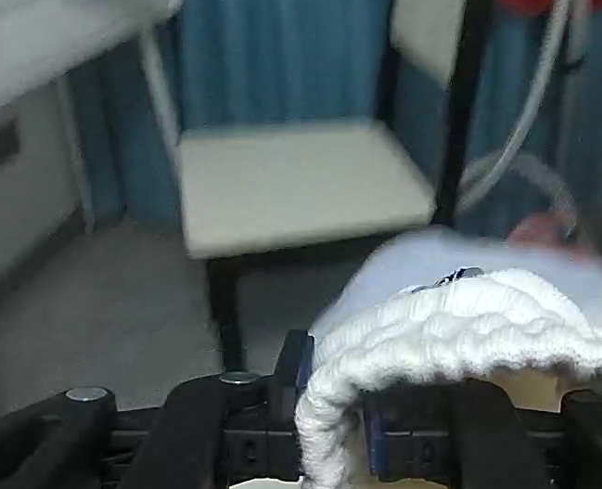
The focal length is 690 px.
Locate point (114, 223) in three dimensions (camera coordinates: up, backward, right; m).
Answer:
(0.059, -2.082, -0.570)

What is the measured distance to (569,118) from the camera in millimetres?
1394

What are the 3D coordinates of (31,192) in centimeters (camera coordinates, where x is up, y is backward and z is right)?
(13.0, -179.4, -73.5)

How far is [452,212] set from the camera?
1.174 metres

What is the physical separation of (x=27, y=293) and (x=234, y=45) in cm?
87.0

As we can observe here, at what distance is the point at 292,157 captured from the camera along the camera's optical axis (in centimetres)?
134.2

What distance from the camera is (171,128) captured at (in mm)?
1746

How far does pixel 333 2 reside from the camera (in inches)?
59.58

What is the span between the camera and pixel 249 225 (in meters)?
1.148

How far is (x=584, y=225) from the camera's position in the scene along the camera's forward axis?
4.875 feet

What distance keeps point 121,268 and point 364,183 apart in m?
0.913

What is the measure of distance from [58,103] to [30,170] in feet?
0.690

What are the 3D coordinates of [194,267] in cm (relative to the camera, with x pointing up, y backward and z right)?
(-6.4, -186.5, -28.7)

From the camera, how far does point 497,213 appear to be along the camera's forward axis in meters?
1.542

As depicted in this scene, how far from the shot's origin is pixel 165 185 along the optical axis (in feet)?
6.464
